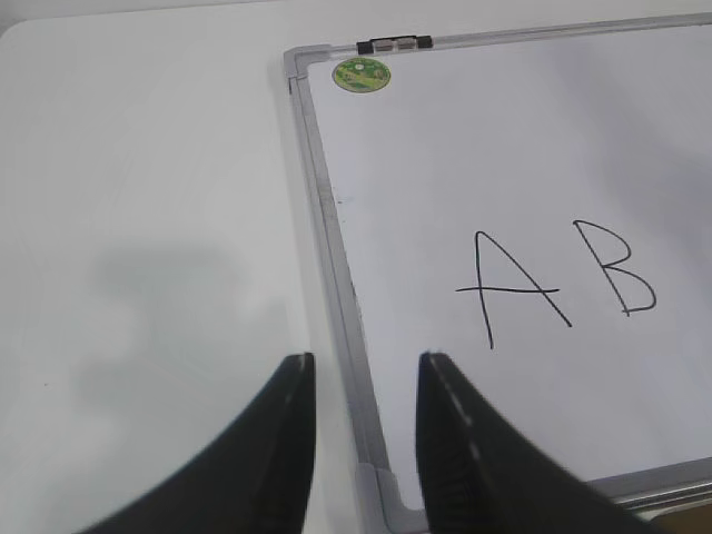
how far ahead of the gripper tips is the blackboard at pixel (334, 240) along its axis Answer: Roughly 275 millimeters.
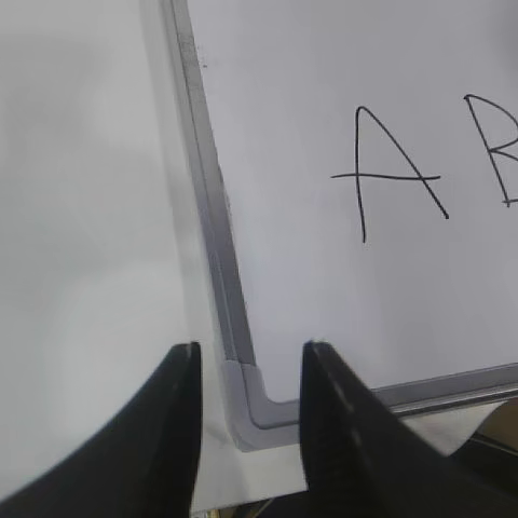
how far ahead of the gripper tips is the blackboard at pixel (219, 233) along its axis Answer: Roughly 201 millimeters.
